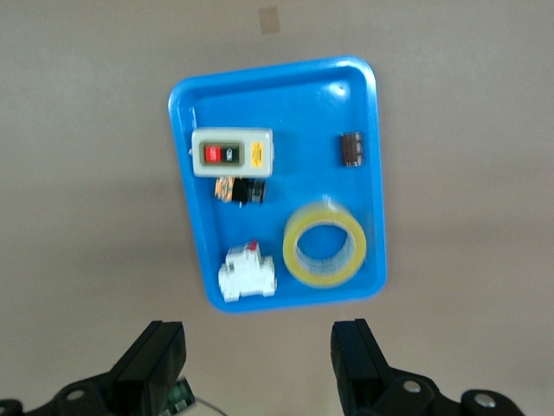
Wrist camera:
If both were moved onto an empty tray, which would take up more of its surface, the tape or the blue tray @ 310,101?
The blue tray.
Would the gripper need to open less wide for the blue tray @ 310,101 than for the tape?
No.
